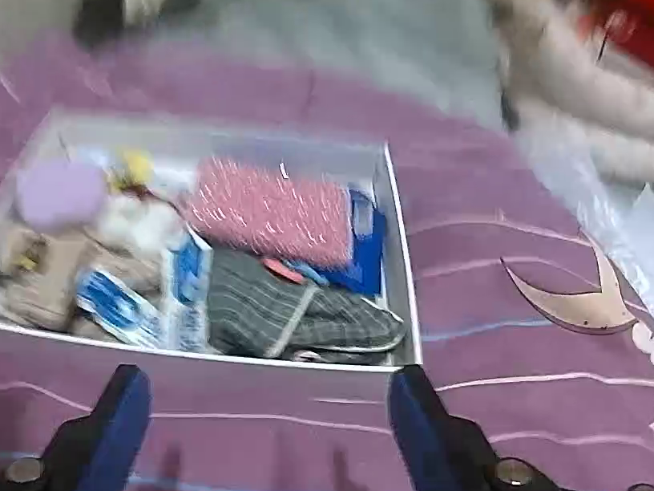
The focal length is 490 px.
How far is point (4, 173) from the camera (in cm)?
33.1
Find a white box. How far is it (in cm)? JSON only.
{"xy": [361, 165], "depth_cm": 37.7}
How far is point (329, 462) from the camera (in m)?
0.201
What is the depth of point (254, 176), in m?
0.319
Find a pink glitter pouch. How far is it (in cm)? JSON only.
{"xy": [263, 212], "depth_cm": 29.4}
